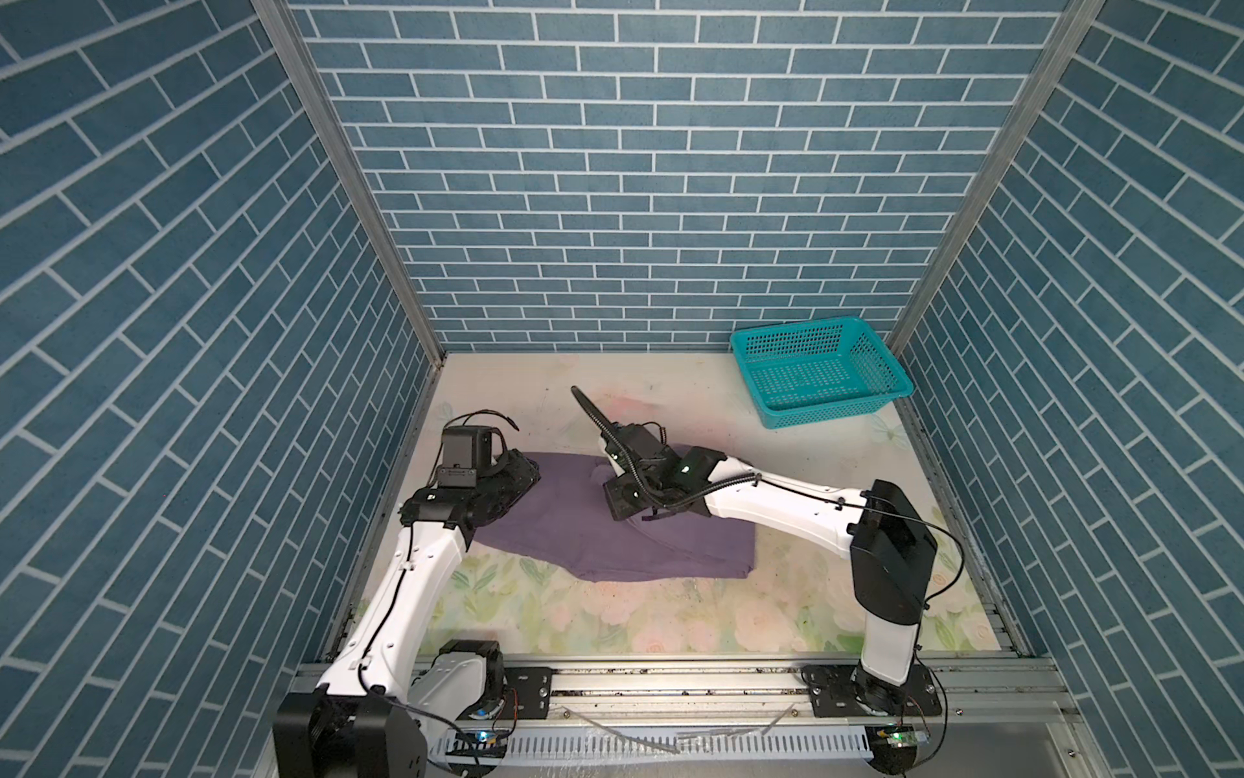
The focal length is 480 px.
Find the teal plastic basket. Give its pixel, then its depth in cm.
(800, 373), 119.9 cm
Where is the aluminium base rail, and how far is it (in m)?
(978, 690), 0.770 m
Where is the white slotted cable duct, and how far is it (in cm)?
(785, 743), 71.3 cm
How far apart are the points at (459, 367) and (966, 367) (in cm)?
116.1
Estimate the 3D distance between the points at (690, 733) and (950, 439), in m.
0.794
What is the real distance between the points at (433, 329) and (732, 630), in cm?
97.4
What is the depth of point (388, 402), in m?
1.045
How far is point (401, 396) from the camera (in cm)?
110.7
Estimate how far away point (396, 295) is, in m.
1.086
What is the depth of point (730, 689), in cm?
77.0
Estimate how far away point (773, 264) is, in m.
1.063
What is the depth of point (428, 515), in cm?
54.5
